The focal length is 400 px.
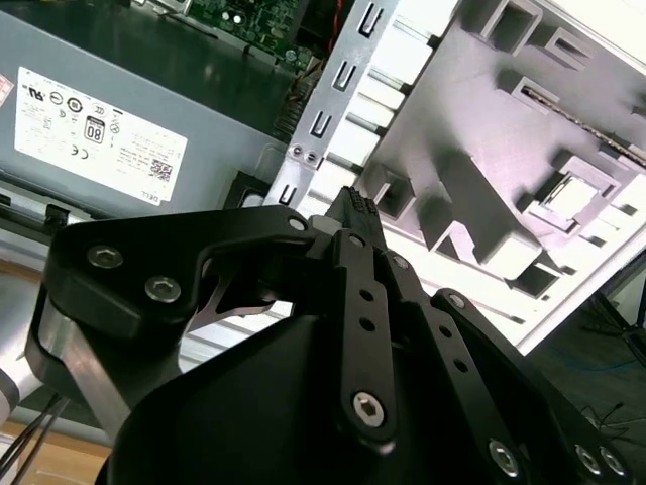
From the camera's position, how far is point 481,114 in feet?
1.087

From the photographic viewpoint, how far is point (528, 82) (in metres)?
0.294

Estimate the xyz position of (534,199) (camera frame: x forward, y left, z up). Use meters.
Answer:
(0.359, -0.192, 0.037)

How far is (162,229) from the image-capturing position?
8.9 cm

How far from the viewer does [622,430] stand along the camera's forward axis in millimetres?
1962

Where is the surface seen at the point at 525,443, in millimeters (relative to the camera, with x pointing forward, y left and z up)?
(86, -44, -44)

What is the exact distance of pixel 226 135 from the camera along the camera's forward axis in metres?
0.190

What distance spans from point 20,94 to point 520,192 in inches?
14.66

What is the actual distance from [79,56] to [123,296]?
155 mm

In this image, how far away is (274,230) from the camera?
0.109 m

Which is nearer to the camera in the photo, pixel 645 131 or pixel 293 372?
pixel 293 372

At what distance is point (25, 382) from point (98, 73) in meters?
0.378

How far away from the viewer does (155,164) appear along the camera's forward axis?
199 millimetres

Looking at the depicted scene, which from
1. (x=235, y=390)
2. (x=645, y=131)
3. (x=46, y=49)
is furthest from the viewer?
(x=645, y=131)

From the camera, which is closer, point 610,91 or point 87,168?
point 87,168

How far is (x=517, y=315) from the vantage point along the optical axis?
0.456m

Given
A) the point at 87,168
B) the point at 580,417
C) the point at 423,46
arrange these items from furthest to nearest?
the point at 423,46 → the point at 87,168 → the point at 580,417

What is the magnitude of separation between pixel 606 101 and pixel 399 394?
1.160 feet

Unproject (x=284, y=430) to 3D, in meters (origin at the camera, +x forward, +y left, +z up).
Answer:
(0.062, 0.006, -0.030)

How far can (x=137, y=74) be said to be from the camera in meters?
0.178

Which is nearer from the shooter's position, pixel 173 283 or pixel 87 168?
pixel 173 283

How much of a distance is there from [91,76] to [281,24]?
0.158 meters

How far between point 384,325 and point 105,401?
5.5 centimetres
